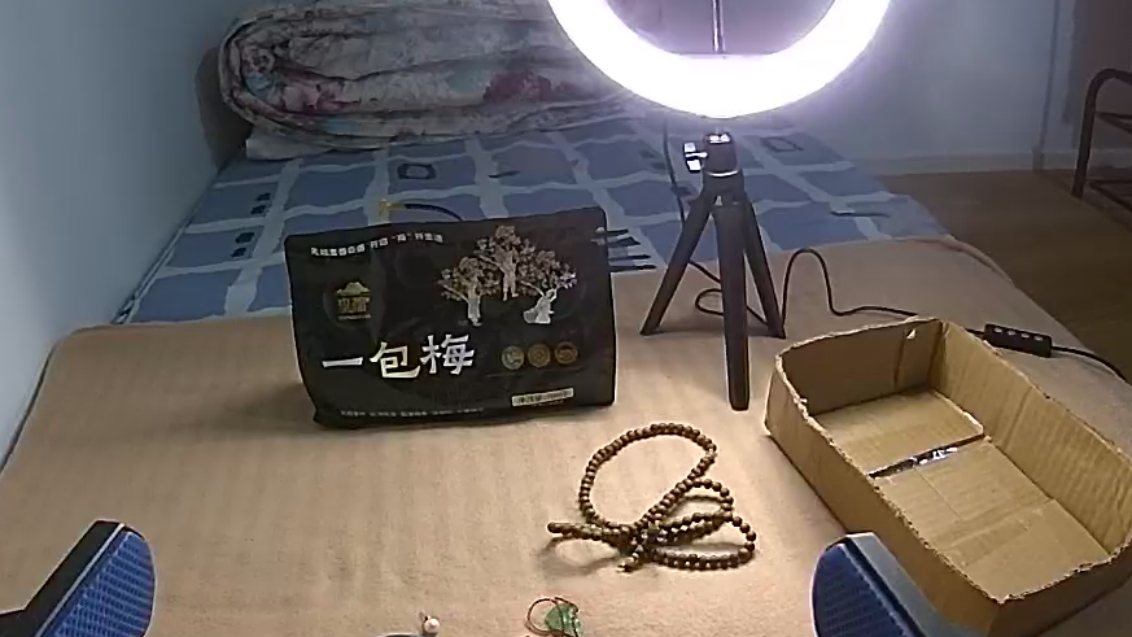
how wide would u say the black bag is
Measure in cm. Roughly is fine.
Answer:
15 cm.
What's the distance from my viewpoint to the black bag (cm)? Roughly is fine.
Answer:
58 cm.
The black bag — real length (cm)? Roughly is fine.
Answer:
23 cm.
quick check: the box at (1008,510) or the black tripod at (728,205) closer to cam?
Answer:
The box.
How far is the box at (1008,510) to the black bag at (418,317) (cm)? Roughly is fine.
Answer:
44 cm.
